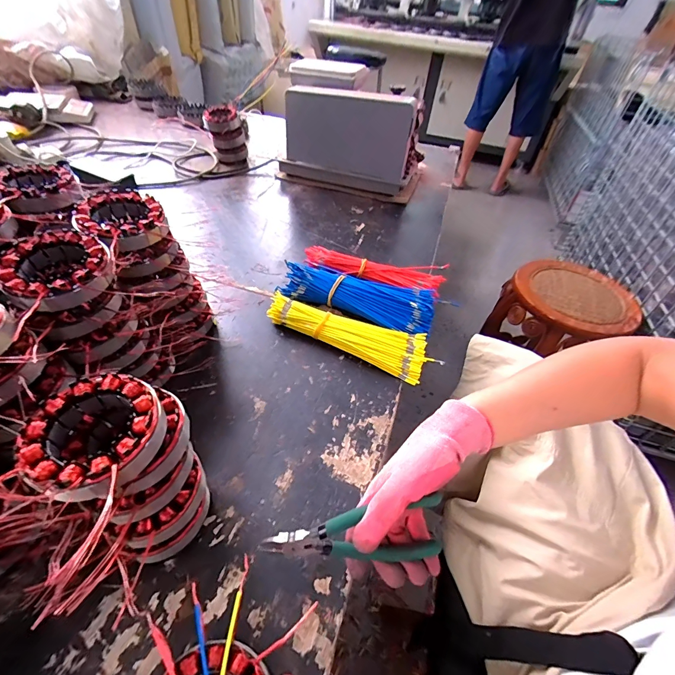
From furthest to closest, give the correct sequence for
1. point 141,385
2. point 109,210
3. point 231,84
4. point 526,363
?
point 231,84
point 526,363
point 109,210
point 141,385

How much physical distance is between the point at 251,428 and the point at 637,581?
0.444 meters

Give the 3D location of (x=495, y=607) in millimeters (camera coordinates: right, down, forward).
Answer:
(184, 314, 411)

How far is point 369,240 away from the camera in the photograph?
725mm

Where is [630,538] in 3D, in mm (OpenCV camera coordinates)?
(327, 224, 394)

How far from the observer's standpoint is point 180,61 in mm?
1703

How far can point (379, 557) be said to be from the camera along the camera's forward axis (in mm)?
308

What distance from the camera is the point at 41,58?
1.129m

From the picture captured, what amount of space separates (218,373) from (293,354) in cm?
10.3

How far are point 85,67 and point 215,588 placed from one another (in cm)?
158.1

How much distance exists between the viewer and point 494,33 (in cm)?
196.2

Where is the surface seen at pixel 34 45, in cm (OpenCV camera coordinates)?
(-95.2, -91.6, 110.9)

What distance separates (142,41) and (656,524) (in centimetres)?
220.4

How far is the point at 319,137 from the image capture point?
0.880 metres

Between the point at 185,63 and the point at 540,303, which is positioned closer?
the point at 540,303

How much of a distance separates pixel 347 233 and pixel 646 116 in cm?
111.9

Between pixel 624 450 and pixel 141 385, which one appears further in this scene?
pixel 624 450

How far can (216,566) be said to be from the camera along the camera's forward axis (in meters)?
0.323

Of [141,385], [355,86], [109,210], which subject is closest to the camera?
[141,385]

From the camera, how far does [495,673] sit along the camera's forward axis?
389 mm

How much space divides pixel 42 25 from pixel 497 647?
1.946 metres

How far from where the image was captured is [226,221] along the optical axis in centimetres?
74.7
